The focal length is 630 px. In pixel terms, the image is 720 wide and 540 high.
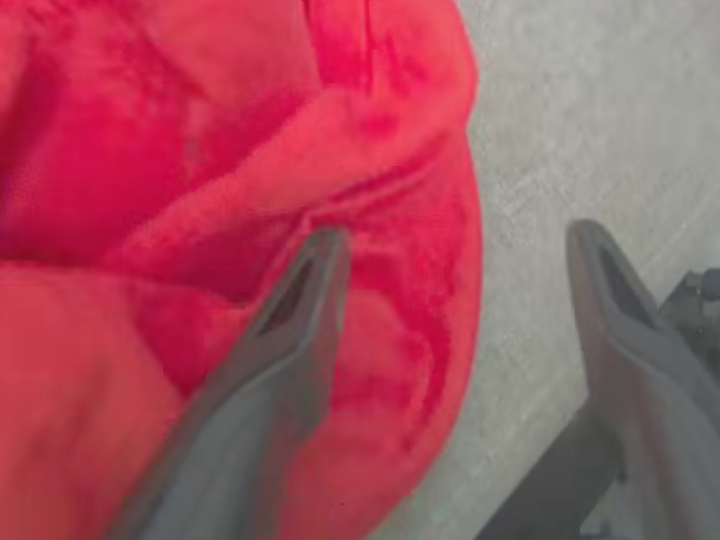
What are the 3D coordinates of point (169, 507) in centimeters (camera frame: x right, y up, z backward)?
(-1.8, -2.3, -6.9)

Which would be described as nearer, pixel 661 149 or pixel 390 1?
pixel 390 1

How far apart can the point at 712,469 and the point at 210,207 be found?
0.10 m

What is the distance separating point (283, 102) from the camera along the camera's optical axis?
0.14m

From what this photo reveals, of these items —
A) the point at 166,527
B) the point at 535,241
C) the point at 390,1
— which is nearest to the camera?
the point at 166,527

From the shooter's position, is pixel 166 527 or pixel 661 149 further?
pixel 661 149

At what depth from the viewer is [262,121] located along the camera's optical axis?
0.14 m

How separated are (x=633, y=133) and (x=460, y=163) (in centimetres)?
5.8

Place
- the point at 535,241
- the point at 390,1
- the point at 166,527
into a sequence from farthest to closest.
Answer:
1. the point at 535,241
2. the point at 390,1
3. the point at 166,527

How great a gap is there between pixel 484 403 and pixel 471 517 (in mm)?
29

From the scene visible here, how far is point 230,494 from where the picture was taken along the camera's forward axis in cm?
7.2

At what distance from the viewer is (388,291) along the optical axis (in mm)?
146

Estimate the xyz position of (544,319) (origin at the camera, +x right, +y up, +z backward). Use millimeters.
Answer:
(48, -13, -164)

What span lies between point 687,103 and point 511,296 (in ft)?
0.27

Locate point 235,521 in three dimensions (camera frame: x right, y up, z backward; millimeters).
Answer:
(-12, -26, -72)

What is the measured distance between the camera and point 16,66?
4.95 inches

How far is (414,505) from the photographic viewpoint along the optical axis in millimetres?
161

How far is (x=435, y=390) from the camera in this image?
0.15m

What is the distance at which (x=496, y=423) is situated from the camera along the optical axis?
16.4 centimetres

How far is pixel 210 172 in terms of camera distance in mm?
137

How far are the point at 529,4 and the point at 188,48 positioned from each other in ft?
0.28

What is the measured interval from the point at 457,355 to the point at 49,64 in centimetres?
10.4

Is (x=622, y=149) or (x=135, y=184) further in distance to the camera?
(x=622, y=149)
